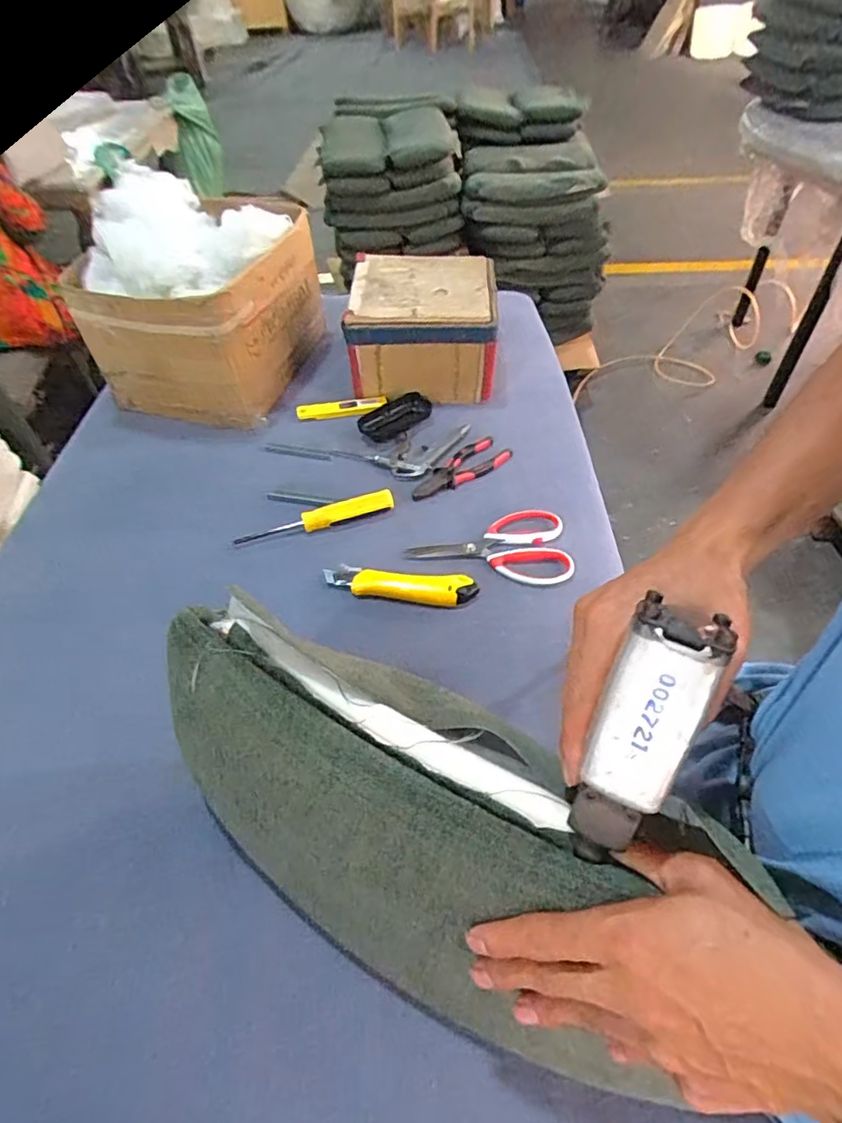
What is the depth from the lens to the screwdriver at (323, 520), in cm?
69.2
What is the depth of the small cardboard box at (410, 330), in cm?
88.3
